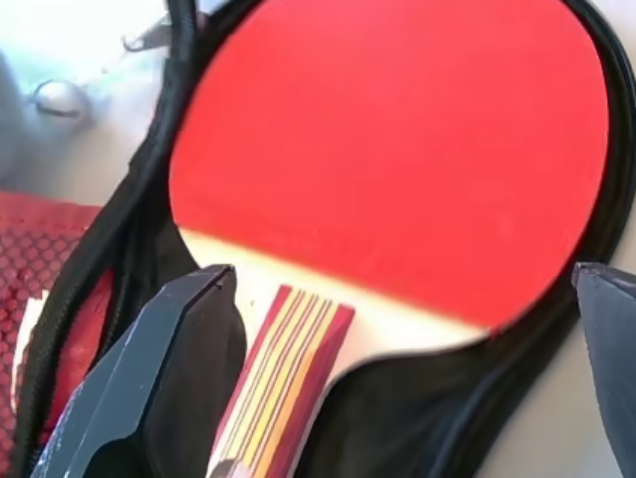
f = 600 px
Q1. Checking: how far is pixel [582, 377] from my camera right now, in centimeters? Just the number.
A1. 16.6

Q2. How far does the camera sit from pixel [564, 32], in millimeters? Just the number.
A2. 211

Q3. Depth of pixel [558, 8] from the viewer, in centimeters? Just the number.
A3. 21.6

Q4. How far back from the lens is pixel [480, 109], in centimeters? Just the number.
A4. 20.3

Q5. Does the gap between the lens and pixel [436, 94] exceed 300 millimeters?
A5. No

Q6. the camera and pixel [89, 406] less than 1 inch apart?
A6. No

